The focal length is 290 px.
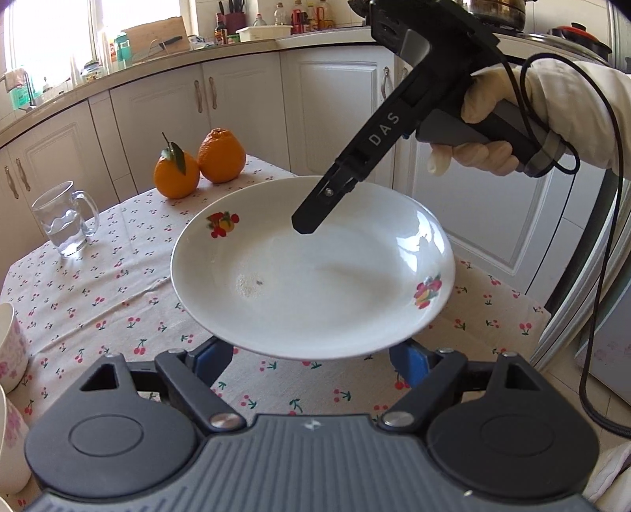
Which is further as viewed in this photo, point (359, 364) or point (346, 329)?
point (359, 364)

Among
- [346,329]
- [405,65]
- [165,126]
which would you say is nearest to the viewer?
[346,329]

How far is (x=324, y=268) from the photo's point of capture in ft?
0.650

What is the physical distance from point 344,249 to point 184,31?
1.650 metres

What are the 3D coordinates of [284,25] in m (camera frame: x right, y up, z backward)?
(-0.133, 1.126, -1.041)

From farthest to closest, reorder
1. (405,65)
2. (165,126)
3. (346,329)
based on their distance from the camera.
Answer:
1. (165,126)
2. (405,65)
3. (346,329)

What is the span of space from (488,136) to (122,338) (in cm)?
34.4

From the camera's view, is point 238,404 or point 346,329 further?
point 238,404

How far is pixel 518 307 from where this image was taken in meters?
0.227

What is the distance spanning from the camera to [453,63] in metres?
0.123

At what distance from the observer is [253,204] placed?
227 mm

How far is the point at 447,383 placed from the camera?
7.3 cm

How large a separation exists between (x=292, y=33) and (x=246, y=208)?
59.80 inches

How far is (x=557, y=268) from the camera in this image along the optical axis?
63.1 cm

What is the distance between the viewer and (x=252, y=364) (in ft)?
0.687

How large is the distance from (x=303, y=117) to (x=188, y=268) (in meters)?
1.234

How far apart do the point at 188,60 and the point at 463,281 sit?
1.157 meters

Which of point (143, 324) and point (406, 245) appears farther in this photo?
point (143, 324)

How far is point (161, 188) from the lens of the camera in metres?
0.413

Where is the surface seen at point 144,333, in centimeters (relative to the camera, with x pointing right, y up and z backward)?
(-15.3, -6.3, -23.2)

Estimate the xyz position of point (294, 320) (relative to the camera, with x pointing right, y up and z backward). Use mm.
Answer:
(-10, -32, -163)

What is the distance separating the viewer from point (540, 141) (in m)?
0.152

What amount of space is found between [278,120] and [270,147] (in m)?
0.143
